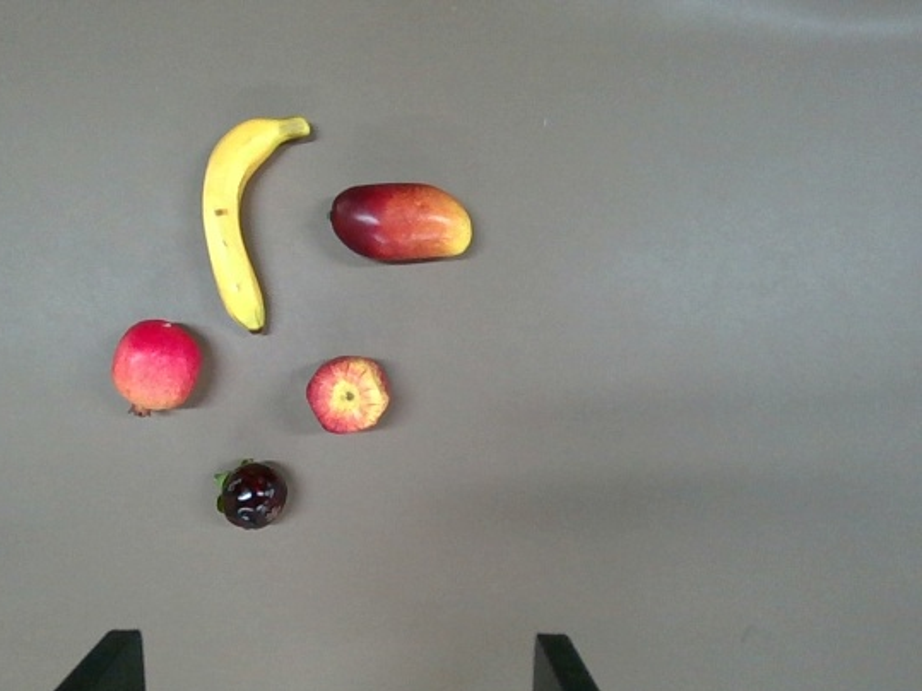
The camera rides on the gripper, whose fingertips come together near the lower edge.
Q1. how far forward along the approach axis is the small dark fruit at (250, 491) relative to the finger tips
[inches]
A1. around 16.8 in

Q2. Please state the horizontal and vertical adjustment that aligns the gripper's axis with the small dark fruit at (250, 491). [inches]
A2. left 4.2 in; down 1.6 in

